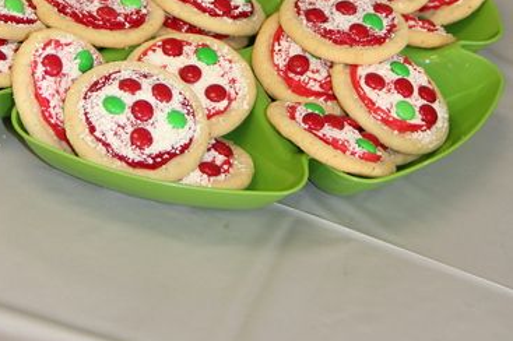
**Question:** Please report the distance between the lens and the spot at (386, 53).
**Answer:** 1.022 m

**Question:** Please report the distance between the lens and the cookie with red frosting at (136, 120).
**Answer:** 0.960 m

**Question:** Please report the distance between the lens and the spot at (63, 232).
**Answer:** 0.958 m

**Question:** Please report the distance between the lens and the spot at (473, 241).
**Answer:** 0.999 m

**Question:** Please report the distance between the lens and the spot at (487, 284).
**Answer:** 0.977 m

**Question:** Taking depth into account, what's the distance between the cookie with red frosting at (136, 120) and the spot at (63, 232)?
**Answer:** 0.067 m

